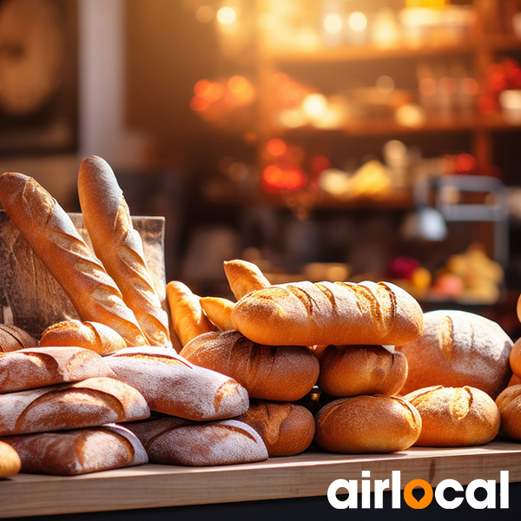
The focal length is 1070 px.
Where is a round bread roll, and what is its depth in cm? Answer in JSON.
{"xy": [255, 365], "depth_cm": 160.1}
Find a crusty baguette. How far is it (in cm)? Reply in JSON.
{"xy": [329, 313], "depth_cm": 159.8}
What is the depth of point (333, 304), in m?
1.615
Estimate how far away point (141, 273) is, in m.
1.914
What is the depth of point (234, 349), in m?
1.629
